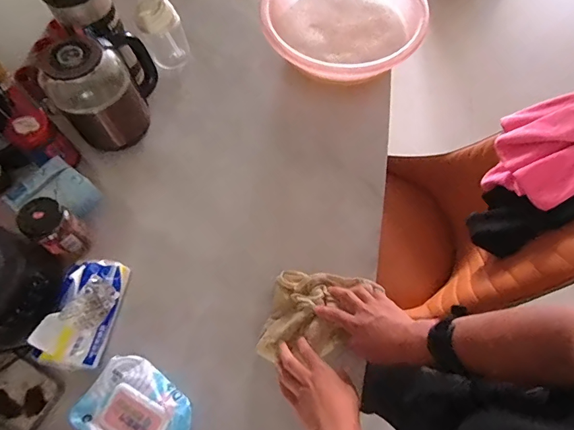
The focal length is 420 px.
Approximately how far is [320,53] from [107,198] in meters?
0.534

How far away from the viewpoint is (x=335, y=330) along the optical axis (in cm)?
66.7

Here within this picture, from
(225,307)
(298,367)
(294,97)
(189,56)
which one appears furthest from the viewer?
(189,56)

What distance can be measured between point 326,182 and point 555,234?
40.9 centimetres

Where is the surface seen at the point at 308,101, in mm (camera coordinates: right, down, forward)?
(47, -237, 842)

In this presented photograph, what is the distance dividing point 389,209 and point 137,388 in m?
0.708

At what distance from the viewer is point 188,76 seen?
0.952m

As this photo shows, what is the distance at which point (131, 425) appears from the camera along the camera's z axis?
0.629 metres

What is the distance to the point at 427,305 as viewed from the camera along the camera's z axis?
3.063ft

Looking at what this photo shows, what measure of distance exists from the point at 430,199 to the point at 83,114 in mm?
825

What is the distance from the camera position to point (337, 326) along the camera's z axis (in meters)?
0.658

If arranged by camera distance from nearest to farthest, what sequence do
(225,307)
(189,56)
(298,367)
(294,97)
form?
(298,367), (225,307), (294,97), (189,56)

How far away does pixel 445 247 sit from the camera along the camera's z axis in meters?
1.077

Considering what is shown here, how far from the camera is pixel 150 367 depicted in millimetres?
683

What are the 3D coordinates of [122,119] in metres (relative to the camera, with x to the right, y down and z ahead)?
(-0.316, -0.187, 0.819)

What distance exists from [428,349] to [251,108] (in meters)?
0.600

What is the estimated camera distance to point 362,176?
32.12 inches

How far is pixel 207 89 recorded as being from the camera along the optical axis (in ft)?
3.046

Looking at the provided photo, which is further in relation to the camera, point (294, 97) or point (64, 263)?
point (294, 97)

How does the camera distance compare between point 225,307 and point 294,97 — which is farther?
point 294,97

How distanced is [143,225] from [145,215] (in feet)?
0.067

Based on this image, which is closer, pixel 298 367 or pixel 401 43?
pixel 298 367

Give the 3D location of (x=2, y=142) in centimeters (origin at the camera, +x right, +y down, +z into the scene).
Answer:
(-51.5, -13.5, 78.8)
